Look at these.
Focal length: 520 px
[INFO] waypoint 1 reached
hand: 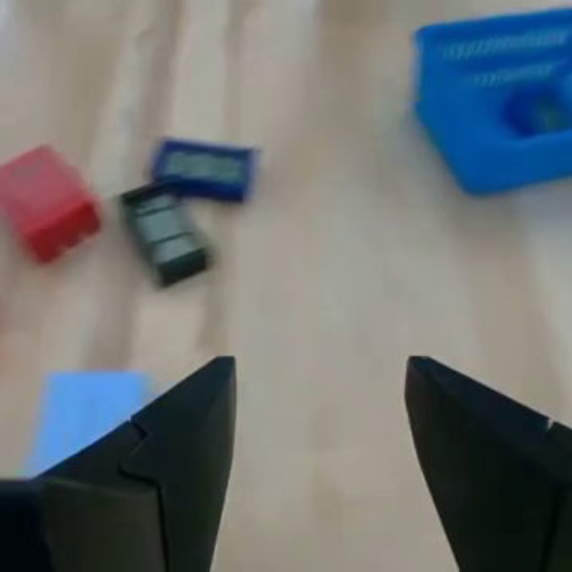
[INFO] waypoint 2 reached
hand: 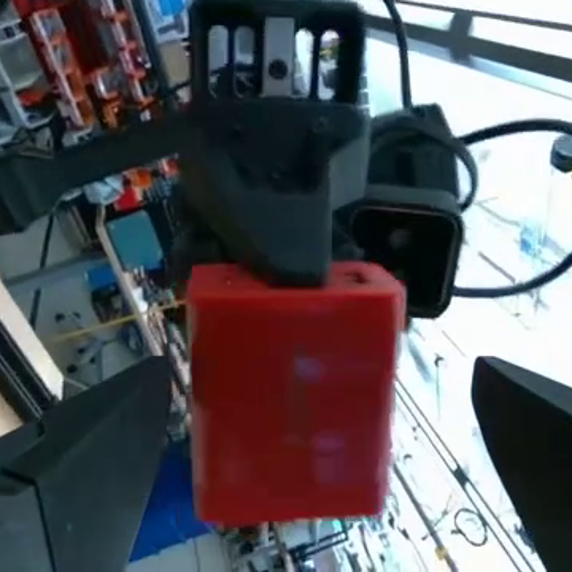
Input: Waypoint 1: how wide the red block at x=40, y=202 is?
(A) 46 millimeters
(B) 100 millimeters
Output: (A) 46 millimeters
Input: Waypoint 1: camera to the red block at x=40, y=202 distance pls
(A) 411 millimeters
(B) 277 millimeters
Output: (B) 277 millimeters
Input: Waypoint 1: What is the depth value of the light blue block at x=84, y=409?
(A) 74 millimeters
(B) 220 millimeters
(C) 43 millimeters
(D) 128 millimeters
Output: (B) 220 millimeters
